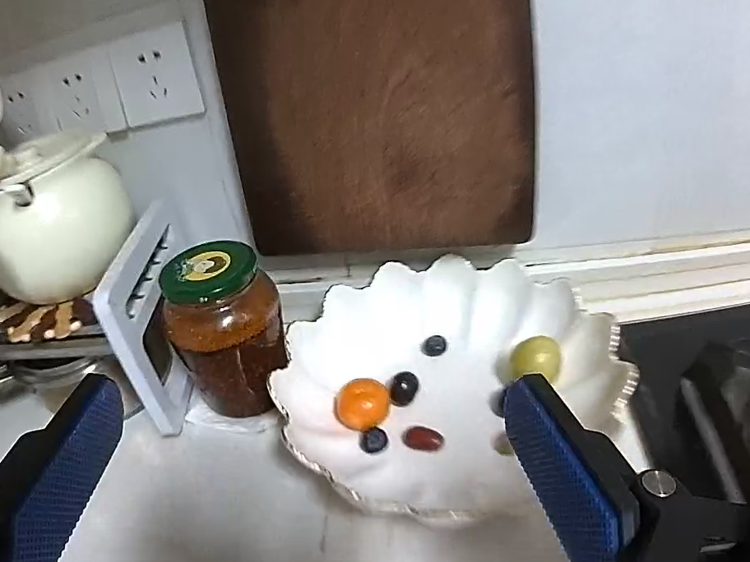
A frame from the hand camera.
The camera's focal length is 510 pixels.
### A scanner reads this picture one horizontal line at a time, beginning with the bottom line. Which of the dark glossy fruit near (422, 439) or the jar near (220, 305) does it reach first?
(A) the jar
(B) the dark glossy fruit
(B)

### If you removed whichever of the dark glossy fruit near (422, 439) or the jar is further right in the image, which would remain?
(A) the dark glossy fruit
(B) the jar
(B)

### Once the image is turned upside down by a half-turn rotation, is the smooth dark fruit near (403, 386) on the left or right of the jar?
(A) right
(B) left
(B)

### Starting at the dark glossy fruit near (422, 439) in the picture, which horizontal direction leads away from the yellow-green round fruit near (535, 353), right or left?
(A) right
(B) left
(B)

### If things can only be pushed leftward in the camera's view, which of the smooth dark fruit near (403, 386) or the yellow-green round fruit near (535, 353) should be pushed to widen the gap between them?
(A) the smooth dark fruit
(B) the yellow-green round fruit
(A)

